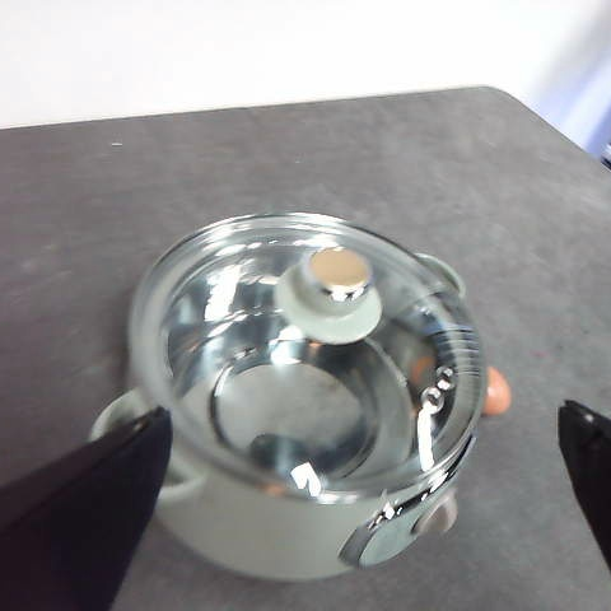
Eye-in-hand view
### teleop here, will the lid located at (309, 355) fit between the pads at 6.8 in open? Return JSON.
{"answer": false}

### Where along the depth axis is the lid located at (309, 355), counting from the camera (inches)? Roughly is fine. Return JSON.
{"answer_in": 20}

